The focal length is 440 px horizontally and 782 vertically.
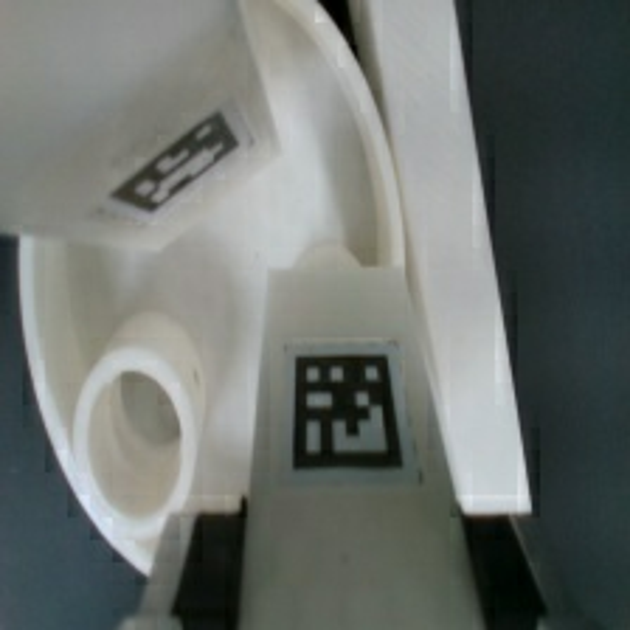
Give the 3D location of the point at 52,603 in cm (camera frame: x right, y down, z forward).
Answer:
(-9.8, 6.1, 16.3)

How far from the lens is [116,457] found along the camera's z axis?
0.464ft

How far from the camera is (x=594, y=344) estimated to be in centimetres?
16.4

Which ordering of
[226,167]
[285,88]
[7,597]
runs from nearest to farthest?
[226,167]
[285,88]
[7,597]

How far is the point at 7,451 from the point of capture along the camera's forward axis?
153 millimetres

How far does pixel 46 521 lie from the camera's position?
6.22 inches

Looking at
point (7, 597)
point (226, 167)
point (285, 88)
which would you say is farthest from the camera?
point (7, 597)

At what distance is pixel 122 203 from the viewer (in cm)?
9.0

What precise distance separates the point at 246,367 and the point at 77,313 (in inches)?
2.16

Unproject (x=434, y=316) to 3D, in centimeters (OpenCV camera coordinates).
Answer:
(3.2, 0.1, 12.5)

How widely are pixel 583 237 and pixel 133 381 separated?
159 millimetres

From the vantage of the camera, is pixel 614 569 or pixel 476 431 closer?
pixel 476 431

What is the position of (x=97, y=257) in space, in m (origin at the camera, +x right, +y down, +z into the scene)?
(-0.072, -0.010, 0.144)

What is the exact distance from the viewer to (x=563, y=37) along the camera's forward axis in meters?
0.146

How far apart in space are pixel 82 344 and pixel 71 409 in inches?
0.52

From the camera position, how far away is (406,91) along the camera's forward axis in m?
0.115

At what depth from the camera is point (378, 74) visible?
119mm

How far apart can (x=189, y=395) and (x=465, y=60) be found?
4.22 inches

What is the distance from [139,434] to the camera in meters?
0.152

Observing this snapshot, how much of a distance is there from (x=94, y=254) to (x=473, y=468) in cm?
12.5

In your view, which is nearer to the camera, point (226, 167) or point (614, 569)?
point (226, 167)

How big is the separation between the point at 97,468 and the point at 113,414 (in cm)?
1.4
